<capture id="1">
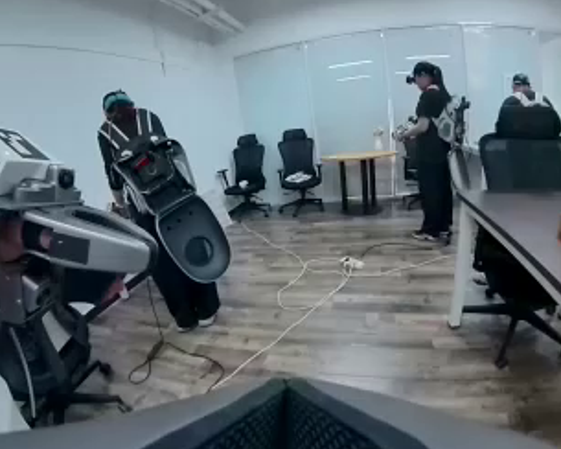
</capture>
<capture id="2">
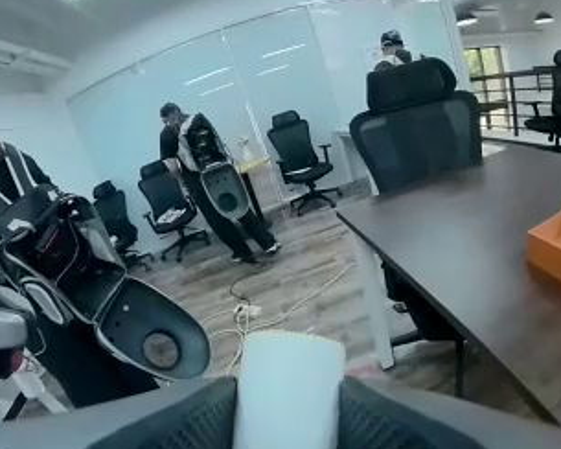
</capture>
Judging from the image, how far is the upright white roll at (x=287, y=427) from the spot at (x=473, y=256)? 1.7 ft
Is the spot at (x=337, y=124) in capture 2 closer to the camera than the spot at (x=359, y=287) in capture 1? no
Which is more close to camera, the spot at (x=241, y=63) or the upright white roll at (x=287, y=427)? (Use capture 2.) the upright white roll at (x=287, y=427)
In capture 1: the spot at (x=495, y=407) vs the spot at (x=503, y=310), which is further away the spot at (x=503, y=310)
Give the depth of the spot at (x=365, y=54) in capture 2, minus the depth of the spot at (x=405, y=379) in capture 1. 7.0 ft
